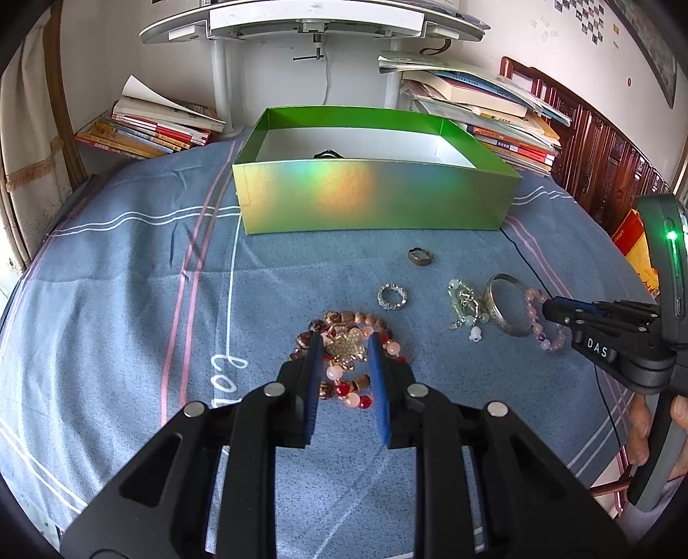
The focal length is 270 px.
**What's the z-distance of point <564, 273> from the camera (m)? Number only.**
0.227

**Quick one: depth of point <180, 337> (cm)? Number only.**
16.0

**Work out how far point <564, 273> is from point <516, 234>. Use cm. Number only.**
7.8

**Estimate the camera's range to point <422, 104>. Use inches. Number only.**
13.7

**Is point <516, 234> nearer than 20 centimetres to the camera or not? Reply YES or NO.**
NO.

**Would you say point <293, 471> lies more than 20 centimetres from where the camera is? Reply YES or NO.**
NO.

